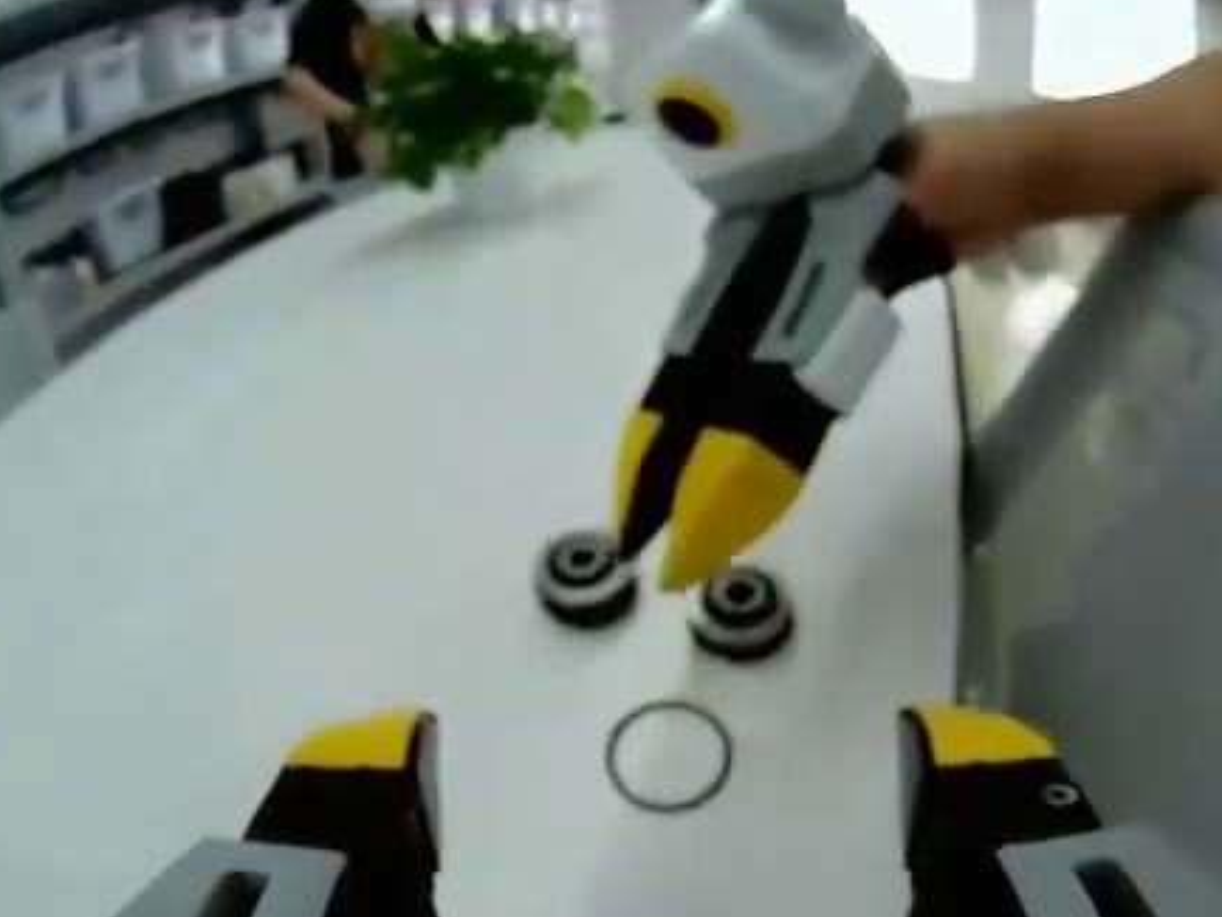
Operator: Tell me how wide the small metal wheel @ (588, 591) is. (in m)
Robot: Maybe 0.042 m.
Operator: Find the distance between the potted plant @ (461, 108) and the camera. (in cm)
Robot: Its depth is about 67.9 cm.
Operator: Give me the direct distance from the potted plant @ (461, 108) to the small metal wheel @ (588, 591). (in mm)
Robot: 706 mm or so.
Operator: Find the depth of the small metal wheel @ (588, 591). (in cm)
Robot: About 23.3 cm.
